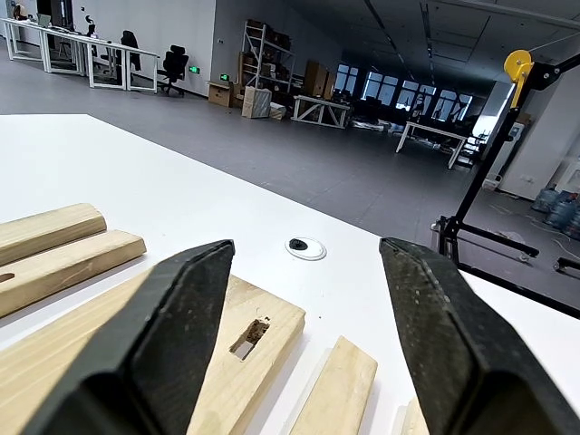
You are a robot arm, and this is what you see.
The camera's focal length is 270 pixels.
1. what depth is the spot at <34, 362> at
16.1 cm
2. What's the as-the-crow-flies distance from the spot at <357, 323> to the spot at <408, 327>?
21.2 cm
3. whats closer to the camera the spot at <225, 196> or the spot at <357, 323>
The spot at <357, 323>
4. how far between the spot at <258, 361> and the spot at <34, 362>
13.3 cm
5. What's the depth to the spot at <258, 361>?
18.9 cm
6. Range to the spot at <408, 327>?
7.7 cm
